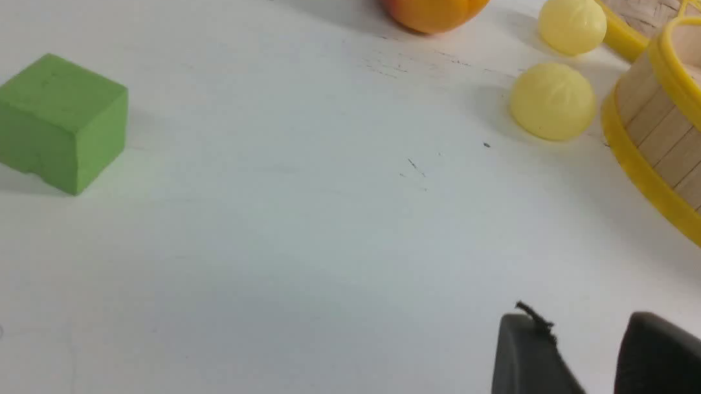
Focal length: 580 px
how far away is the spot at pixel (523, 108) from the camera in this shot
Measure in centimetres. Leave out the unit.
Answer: 36.8
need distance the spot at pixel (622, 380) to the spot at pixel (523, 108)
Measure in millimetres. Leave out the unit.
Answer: 279
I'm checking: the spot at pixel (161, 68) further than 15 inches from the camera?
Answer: No.
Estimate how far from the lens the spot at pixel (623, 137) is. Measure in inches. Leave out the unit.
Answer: 15.4
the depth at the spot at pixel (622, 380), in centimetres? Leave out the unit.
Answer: 11.1
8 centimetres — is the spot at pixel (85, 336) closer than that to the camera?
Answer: No.
